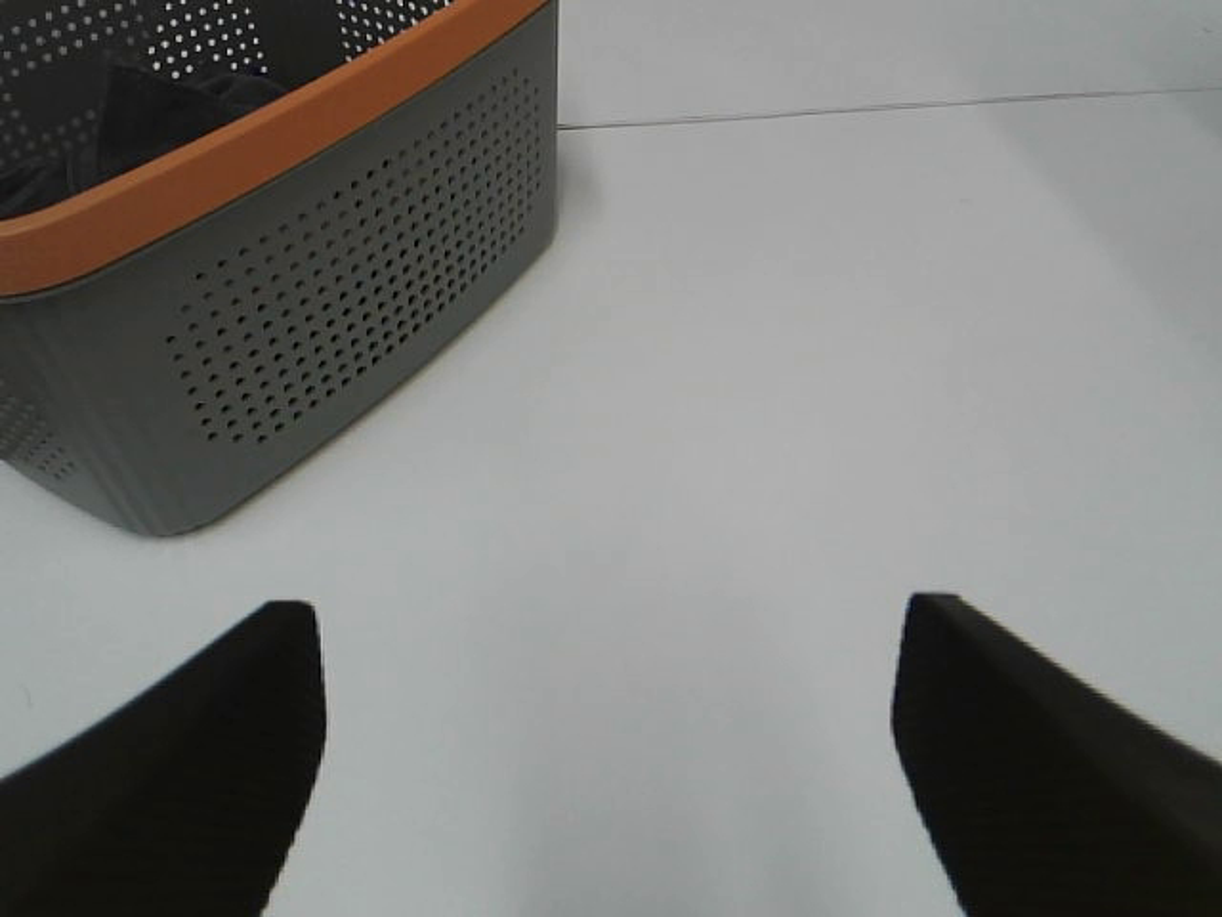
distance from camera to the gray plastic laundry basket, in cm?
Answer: 38.8 centimeters
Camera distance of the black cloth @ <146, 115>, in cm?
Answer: 45.9 centimeters
